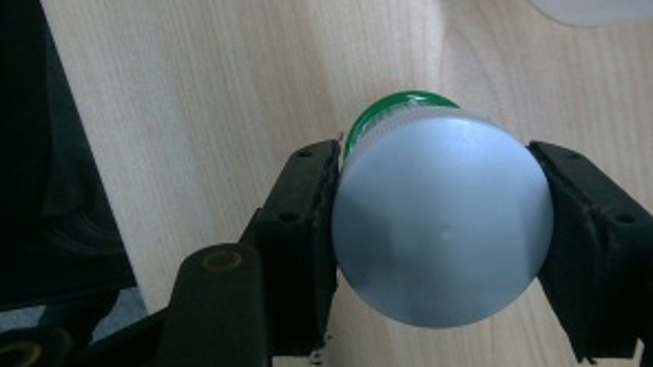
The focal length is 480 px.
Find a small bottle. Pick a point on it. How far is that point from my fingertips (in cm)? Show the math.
Where the fingertips would meet: at (429, 175), depth ≈ 11.2 cm
Small bottle: at (441, 208), depth ≈ 8.2 cm
Forward = object depth - fingertip depth = 8.2 - 11.2 = -3.0 cm
Right of the fingertips ≈ 0.0 cm
Down from the fingertips ≈ 0.4 cm
Straight-line distance = √(forward² + right² + down²) = √((-3.0)² + 0.0² + 0.4²) = 3.0 cm
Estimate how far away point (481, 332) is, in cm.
18.9
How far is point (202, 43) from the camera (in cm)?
16.6
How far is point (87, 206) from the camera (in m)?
0.28
